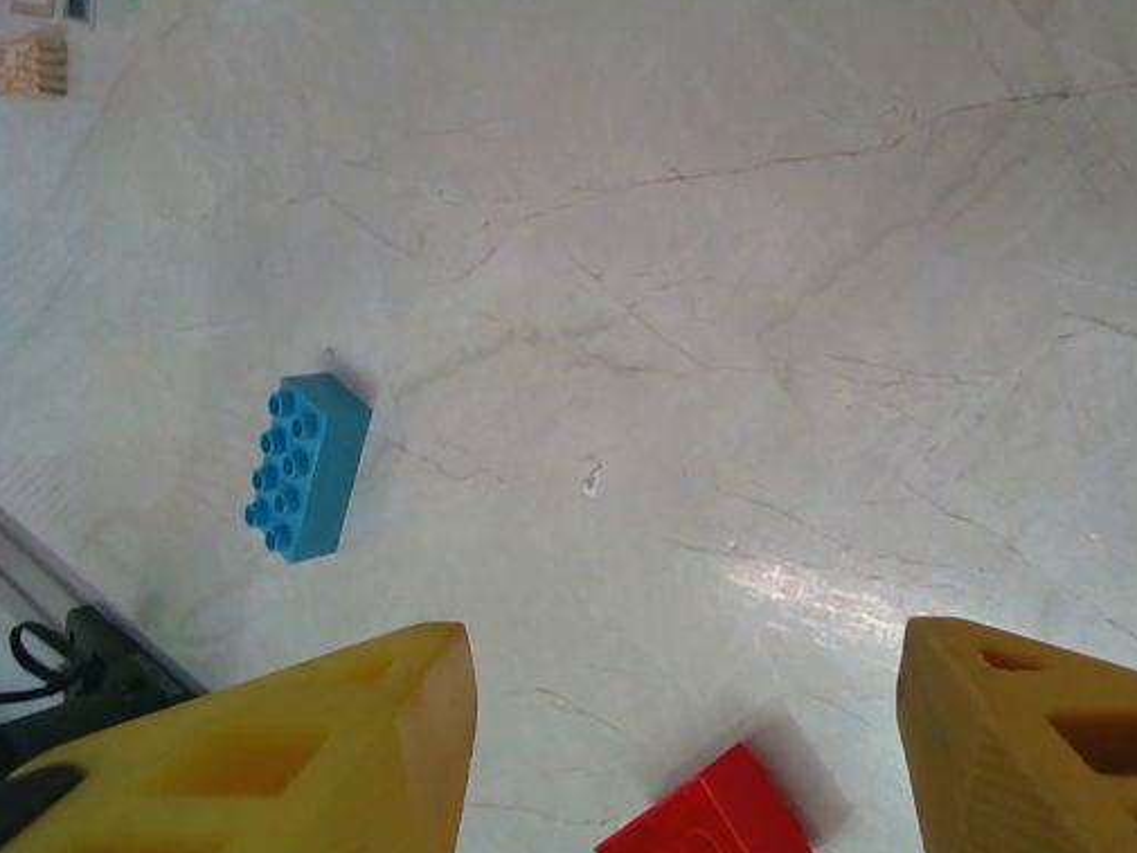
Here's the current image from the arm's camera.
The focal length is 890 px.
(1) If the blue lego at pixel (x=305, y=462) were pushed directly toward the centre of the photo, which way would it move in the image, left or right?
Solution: right
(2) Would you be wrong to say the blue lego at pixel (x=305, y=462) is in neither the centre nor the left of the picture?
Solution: yes
